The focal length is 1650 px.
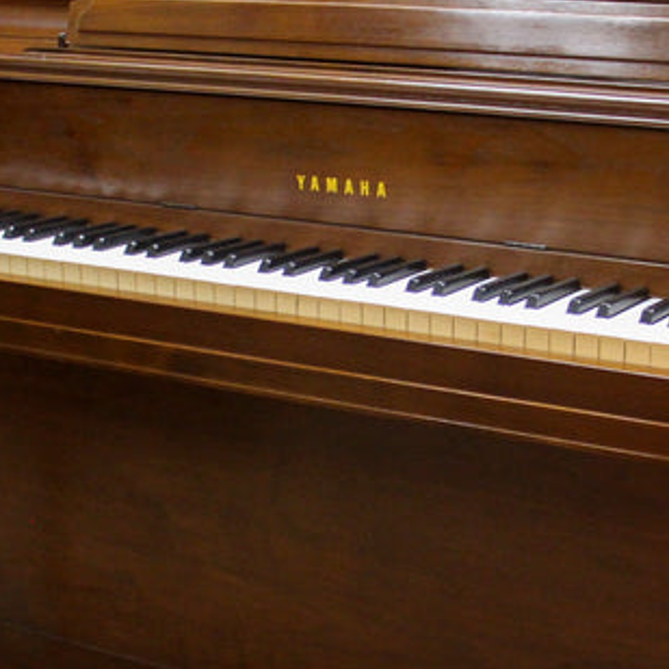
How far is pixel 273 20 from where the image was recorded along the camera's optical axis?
6.89ft

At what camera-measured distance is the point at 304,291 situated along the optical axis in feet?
6.15

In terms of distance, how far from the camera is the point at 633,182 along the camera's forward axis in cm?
186

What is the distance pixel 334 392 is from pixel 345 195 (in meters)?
0.32

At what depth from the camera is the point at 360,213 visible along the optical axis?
6.75 feet

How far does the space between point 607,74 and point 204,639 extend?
113cm

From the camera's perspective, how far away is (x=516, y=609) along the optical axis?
7.14ft

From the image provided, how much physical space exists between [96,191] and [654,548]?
2.95ft

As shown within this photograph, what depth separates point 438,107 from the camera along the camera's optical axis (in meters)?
1.95

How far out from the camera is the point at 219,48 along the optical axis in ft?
7.06

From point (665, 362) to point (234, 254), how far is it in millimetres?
629

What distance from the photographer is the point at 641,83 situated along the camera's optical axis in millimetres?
1837

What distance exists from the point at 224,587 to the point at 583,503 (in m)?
0.64

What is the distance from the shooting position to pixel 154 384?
8.00ft

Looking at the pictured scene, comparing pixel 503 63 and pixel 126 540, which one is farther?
pixel 126 540

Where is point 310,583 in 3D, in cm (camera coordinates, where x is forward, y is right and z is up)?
(237, -3, -36)

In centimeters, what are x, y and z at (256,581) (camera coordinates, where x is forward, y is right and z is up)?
(243, -11, -36)

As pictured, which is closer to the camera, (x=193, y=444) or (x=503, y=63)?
(x=503, y=63)

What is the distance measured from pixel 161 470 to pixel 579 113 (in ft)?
3.07

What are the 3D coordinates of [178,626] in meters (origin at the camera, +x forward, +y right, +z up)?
(2.55, -0.24, -0.45)

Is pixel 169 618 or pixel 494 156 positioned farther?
pixel 169 618
